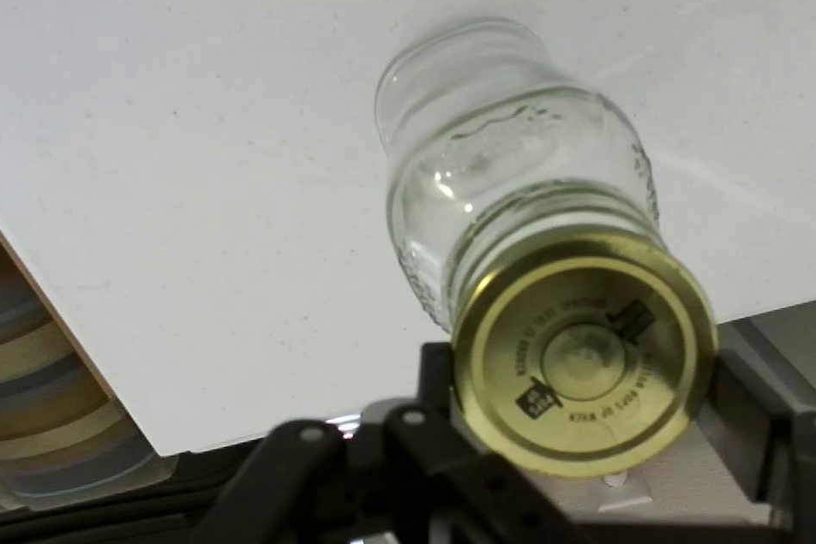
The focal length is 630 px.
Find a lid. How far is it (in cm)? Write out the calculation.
Location: (597, 424)
Edge pixels: (453, 351), (716, 351)
Apparent size = 716 - 453 = 263 px
Real size ≈ 6.3 cm
Distance from the camera = focal length · real size / apparent size = 630 · 6.3 / 263 = 15.1 cm
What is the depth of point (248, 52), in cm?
27.7
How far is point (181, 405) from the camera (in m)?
0.382
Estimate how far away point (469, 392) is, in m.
0.152
